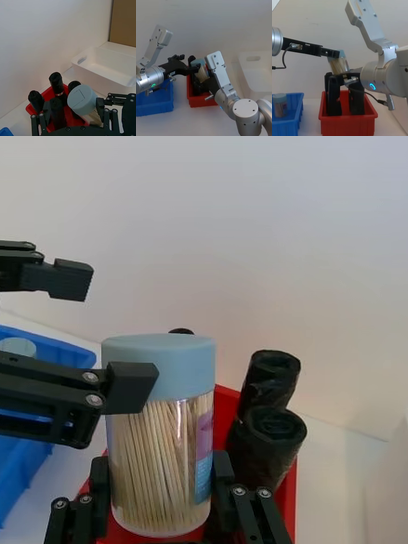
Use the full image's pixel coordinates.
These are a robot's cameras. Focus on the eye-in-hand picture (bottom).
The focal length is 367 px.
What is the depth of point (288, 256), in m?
0.423
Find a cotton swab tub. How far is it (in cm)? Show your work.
Pixel: (158, 438)
Endpoints: (107, 438), (212, 431)
Size in pixels = √((212 − 107)² + (438 − 431)²) = 105 px
Real size ≈ 3.7 cm
Depth = focal length × real size / size in pixels = 367 × 3.7 / 105 = 12.9 cm
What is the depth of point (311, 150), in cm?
36.5
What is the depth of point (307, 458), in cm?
45.4
